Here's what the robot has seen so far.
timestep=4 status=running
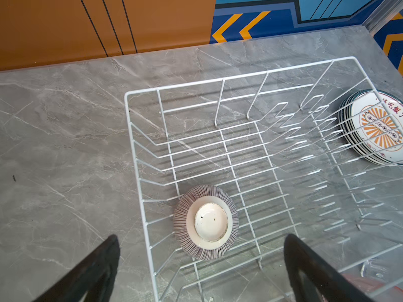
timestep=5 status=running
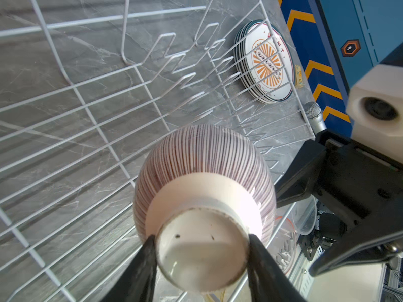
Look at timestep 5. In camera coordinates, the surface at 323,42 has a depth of five hundred thirty-two millimetres.
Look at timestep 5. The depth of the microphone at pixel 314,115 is four hundred seventy-nine millimetres.
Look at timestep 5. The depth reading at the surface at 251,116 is three hundred ninety-four millimetres.
